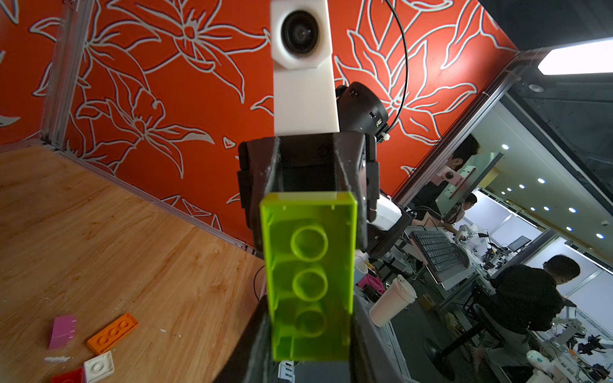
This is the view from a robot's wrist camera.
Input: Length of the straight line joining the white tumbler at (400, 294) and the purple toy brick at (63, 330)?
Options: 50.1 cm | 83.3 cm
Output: 83.3 cm
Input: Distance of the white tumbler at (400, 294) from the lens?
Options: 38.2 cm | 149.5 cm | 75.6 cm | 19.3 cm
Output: 75.6 cm
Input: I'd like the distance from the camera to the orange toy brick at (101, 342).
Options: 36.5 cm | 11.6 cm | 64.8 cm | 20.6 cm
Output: 36.5 cm
